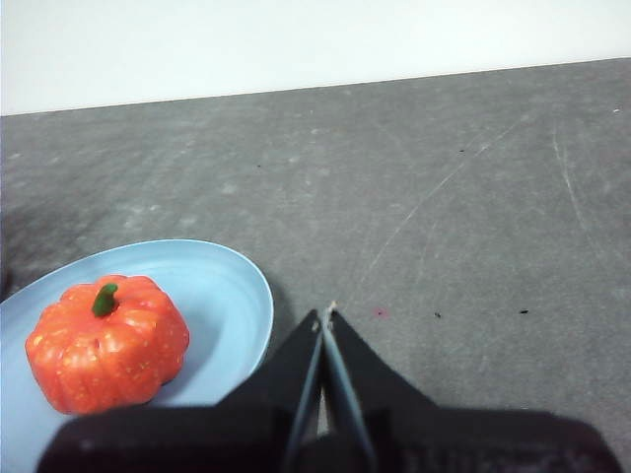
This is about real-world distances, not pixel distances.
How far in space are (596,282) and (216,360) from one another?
251 millimetres

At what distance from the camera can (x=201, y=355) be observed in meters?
0.280

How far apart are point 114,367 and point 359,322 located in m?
0.144

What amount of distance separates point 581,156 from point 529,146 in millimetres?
49

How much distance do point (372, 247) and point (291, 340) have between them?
25.2 centimetres

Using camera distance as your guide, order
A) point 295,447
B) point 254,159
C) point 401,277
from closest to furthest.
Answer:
point 295,447 → point 401,277 → point 254,159

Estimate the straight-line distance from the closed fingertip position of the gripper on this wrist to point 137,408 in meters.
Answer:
0.080

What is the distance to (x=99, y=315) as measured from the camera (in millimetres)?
236

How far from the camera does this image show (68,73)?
0.753 meters

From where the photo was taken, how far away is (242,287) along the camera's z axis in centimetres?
31.6

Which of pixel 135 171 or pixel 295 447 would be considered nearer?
pixel 295 447

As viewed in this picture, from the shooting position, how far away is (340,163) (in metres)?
0.484

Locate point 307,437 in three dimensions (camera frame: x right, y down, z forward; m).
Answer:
(-0.003, 0.043, 0.095)

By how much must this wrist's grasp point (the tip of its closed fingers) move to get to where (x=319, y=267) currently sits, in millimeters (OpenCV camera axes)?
(-3, -1, 207)

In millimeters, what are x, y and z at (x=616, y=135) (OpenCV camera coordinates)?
(304, -103, 462)

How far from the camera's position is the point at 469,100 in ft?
1.966

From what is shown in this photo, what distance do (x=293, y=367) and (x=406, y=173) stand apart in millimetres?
376

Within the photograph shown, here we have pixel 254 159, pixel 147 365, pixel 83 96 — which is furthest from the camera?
pixel 83 96

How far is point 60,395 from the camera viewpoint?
22.0cm

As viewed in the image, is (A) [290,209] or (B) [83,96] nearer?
(A) [290,209]

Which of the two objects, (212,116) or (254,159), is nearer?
(254,159)

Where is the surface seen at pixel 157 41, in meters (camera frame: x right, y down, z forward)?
(-0.266, -0.310, 0.715)

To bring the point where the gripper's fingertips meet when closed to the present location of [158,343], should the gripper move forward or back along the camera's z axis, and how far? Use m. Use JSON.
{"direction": "forward", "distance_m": 0.102}

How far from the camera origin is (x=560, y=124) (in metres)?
0.499

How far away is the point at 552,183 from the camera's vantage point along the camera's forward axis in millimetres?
399

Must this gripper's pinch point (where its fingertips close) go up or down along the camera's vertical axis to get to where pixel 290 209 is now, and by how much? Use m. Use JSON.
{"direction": "up", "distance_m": 0.050}

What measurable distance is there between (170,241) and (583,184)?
35.3 centimetres
